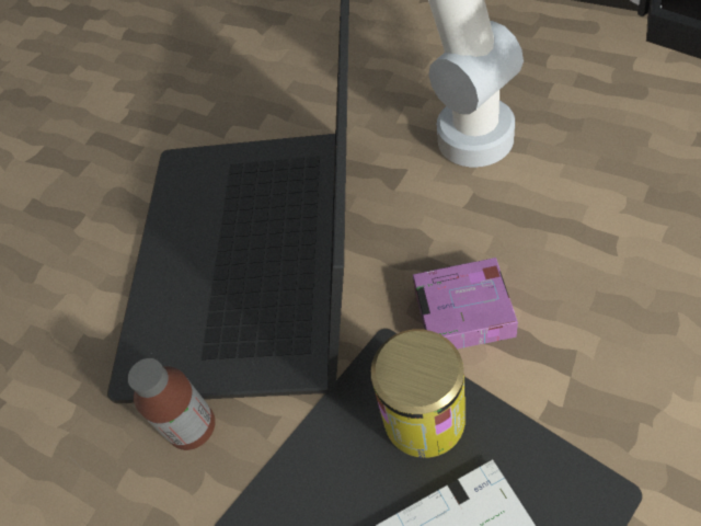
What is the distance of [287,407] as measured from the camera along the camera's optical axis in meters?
0.670

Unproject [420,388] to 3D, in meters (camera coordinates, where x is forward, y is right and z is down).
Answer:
(0.542, 0.054, 0.098)

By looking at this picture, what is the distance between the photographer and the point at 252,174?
2.727 feet

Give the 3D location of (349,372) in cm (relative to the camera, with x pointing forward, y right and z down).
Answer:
(68.1, -0.1, 10.7)

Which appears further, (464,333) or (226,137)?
(226,137)

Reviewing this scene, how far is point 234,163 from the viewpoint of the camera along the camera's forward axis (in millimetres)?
847

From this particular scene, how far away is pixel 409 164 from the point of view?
2.699 feet

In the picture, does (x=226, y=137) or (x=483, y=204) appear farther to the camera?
(x=226, y=137)

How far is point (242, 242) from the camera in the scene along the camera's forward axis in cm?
77.5

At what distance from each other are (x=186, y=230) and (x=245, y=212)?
71 mm

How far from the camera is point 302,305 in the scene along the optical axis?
0.718 meters

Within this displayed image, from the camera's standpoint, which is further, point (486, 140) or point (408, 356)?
point (486, 140)

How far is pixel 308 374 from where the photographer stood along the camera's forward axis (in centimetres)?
67.3

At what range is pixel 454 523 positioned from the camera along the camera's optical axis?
0.578 metres

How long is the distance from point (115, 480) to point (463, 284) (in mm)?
381

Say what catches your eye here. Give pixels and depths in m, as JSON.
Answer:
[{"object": "laptop", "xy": [243, 264], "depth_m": 0.759}, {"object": "bottle", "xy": [171, 404], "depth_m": 0.593}, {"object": "box", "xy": [467, 304], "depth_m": 0.670}, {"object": "can", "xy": [421, 391], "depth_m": 0.541}]

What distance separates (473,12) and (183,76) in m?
0.465

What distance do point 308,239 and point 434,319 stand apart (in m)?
0.179
